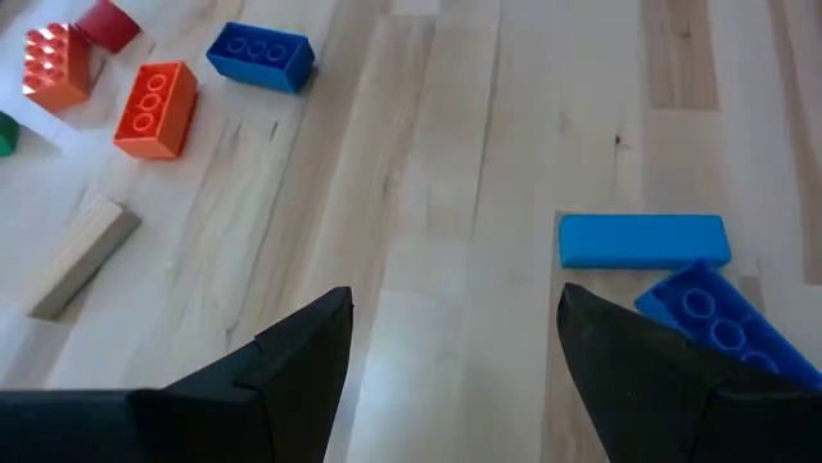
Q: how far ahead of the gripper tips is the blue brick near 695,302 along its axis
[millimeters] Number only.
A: 65
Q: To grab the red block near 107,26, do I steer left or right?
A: left
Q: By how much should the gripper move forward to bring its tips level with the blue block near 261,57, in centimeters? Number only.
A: 20.3
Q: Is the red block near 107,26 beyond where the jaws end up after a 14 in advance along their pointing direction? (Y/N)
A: N.
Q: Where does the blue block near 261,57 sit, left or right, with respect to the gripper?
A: left
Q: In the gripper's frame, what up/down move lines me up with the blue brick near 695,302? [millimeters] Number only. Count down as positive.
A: 35
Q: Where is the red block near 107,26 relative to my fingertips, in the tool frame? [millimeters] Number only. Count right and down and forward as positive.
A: [-247, -98, 254]
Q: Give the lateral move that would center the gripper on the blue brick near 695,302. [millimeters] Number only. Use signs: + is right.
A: 114
